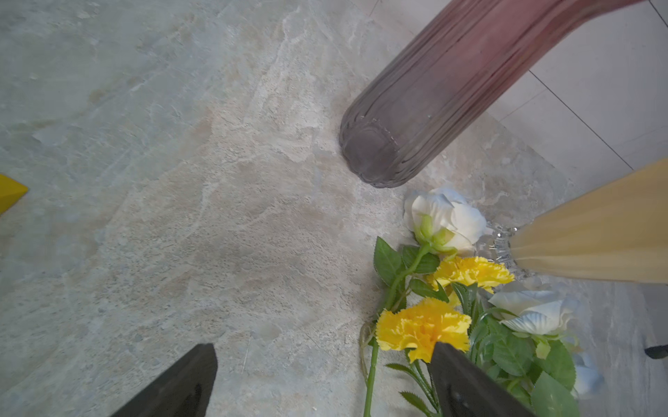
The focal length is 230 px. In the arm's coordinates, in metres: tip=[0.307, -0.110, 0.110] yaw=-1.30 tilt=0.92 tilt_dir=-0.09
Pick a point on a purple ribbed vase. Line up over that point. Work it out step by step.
Purple ribbed vase: pixel (451, 94)
Where the gripper would land: (269, 332)
Offset right in the image ≈ 0.100 m
Offset up in the image ≈ 0.160 m
Image right, in the arm's axes = (cos(yaw), sin(yaw)) = (cos(-1.30), sin(-1.30)) = (0.267, -0.964)
Image up, in the arm's axes = (-sin(yaw), cos(yaw)) = (0.964, 0.267)
Move = offset right × image right + offset up × image up = 0.100 × (0.267, -0.964) + 0.160 × (0.964, 0.267) = (0.181, -0.054) m
Goal = tip + move = (0.307, -0.110) + (0.181, -0.054) = (0.488, -0.164) m
Length of the move = √(0.181² + (-0.054)²) = 0.189 m
Lined up to begin with (within 0.02 m)? 0.189 ≥ 0.02, so no
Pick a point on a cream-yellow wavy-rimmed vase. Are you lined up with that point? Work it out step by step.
Cream-yellow wavy-rimmed vase: pixel (595, 245)
Where the gripper would land: (269, 332)
Offset right in the image ≈ 0.264 m
Offset up in the image ≈ 0.067 m
Image right, in the arm's axes = (cos(yaw), sin(yaw)) = (cos(-1.30), sin(-1.30)) = (0.267, -0.964)
Image up, in the arm's axes = (-sin(yaw), cos(yaw)) = (0.964, 0.267)
Move = offset right × image right + offset up × image up = 0.264 × (0.267, -0.964) + 0.067 × (0.964, 0.267) = (0.135, -0.237) m
Goal = tip + move = (0.307, -0.110) + (0.135, -0.237) = (0.442, -0.347) m
Length of the move = √(0.135² + (-0.237)²) = 0.273 m
Lined up (within 0.02 m)? 0.273 ≥ 0.02, so no
